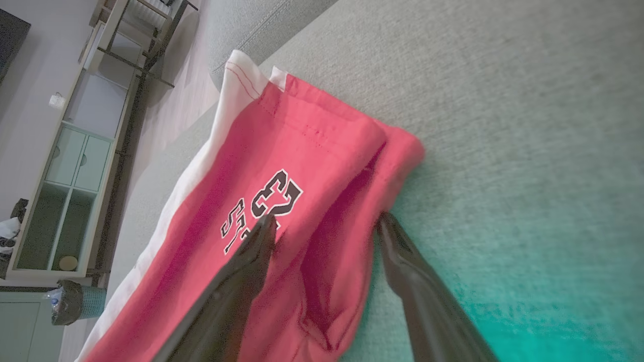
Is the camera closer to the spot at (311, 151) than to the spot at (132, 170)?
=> Yes.
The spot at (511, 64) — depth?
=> About 8.9 centimetres.
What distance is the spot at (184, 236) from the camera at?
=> About 15.8 centimetres.
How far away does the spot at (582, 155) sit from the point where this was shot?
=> About 6.8 centimetres.
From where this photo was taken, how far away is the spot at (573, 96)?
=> About 7.4 centimetres.
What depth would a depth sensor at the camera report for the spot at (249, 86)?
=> About 16.2 centimetres.
